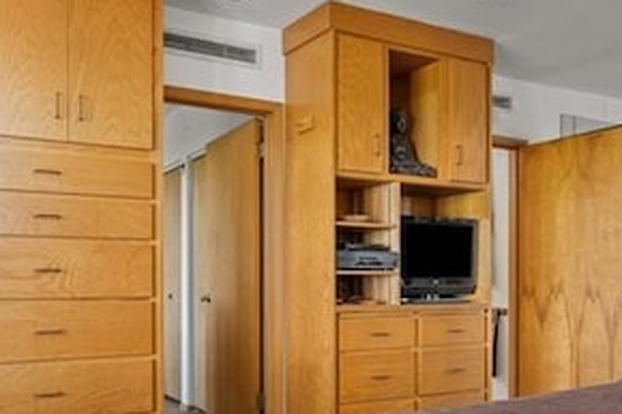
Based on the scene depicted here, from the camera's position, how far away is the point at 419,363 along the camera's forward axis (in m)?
3.73

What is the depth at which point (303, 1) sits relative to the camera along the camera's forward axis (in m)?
3.62

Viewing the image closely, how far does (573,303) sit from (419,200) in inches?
52.9

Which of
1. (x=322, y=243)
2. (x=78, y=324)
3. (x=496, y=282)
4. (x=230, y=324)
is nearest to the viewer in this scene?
(x=78, y=324)

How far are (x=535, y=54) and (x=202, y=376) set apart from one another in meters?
3.34

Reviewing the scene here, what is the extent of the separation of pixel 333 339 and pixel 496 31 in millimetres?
2203

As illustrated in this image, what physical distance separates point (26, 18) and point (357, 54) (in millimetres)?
1816

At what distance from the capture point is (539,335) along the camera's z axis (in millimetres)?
4835

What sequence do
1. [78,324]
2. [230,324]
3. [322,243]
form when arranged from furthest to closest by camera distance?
1. [230,324]
2. [322,243]
3. [78,324]

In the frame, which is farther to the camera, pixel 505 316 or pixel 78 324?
pixel 505 316

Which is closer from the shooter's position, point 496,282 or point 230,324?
point 230,324

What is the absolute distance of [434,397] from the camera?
3.77 metres

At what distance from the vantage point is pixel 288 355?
3669 millimetres

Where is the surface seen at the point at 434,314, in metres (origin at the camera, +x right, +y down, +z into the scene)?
(0.73, 0.67, 3.84)

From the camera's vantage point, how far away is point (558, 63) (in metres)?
4.87

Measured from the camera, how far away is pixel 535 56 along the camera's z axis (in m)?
4.70

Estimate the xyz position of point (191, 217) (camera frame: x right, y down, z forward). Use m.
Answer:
(-1.02, 0.10, 5.11)

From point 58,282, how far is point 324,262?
4.95ft

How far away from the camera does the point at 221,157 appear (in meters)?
4.55

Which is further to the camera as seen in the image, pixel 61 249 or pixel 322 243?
pixel 322 243

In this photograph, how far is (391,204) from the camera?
383cm

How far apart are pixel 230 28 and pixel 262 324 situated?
1825mm

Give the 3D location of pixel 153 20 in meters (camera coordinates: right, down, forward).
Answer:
(-0.78, -0.89, 3.04)
